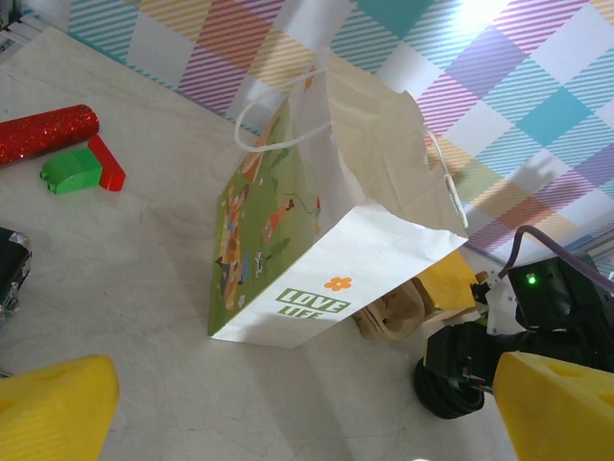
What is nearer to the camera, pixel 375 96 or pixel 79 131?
pixel 375 96

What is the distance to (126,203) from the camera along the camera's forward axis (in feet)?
1.49

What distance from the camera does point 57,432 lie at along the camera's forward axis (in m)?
0.07

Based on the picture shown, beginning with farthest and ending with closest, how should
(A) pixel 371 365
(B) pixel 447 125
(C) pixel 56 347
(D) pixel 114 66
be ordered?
(B) pixel 447 125, (D) pixel 114 66, (A) pixel 371 365, (C) pixel 56 347

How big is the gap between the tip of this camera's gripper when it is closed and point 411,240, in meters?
0.21

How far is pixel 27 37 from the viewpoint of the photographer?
1.724 feet

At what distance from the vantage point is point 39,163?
42.1 centimetres

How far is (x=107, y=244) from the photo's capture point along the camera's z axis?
41.5cm

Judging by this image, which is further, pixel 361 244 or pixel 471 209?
pixel 471 209

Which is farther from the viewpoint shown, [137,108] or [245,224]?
[137,108]

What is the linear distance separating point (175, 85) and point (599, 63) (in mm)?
671

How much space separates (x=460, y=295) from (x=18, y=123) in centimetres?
68.2

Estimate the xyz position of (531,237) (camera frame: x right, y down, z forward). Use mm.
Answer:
(540, 14, 880)

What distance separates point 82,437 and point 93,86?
0.57 metres

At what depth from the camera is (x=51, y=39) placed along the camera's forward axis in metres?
0.53

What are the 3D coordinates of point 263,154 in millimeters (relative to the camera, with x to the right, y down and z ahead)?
(-42, -86, 418)

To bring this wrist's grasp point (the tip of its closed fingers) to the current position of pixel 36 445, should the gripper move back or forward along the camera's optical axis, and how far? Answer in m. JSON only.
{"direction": "back", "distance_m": 0.025}

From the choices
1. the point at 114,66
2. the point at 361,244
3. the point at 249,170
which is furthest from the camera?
the point at 114,66

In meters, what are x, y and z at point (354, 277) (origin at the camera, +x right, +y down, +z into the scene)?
(0.047, 0.040, 0.332)

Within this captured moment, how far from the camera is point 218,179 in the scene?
0.56m

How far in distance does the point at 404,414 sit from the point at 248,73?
56.3 centimetres

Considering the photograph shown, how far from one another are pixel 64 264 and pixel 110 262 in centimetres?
4.3

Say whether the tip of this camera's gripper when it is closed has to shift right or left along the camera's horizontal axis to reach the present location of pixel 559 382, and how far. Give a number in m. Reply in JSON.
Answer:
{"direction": "right", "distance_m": 0.049}

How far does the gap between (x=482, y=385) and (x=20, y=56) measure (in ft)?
2.29

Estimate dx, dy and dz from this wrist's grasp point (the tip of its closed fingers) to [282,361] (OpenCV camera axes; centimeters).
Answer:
(-2.4, 12.1, 36.0)

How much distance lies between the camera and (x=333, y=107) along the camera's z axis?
0.973 feet

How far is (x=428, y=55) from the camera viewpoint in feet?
1.89
